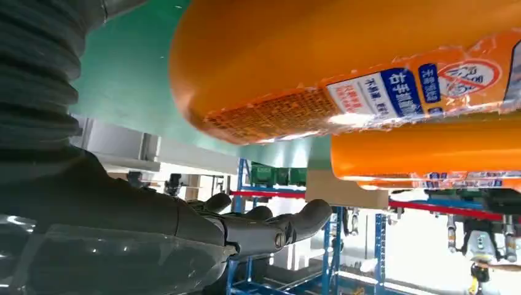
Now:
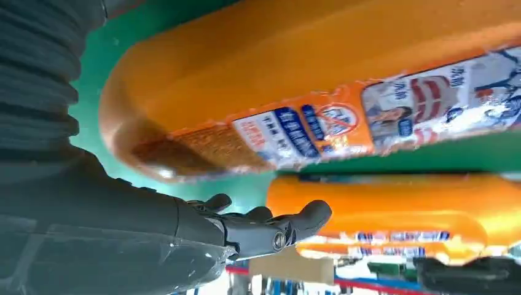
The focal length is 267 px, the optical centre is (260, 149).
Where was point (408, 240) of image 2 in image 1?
[488, 177]
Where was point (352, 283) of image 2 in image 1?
[405, 204]
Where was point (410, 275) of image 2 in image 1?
[468, 195]
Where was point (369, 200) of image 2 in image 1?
[447, 141]
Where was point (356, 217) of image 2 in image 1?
[430, 159]
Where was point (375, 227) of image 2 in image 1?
[452, 168]
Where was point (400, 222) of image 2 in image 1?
[483, 162]
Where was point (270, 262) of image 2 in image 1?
[326, 192]
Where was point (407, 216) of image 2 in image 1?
[493, 157]
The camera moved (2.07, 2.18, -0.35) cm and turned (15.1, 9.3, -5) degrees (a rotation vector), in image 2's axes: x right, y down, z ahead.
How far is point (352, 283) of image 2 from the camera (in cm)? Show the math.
Same point in image 1: (405, 204)
Lens distortion: small
With the camera's turn undone = (405, 204) rotated by (-15.1, -9.3, 5) degrees = (355, 288)
Parallax in y = 288 - 283 = 5 px, too small to triangulate
Depth by eye ≈ 207.2 cm
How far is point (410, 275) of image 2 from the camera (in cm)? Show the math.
Same point in image 1: (468, 195)
Lens distortion: small
With the camera's turn undone = (468, 195) rotated by (-15.1, -9.3, 5) degrees = (413, 280)
Parallax in y = 280 - 275 = 5 px, too small to triangulate
Depth by eye ≈ 197.7 cm
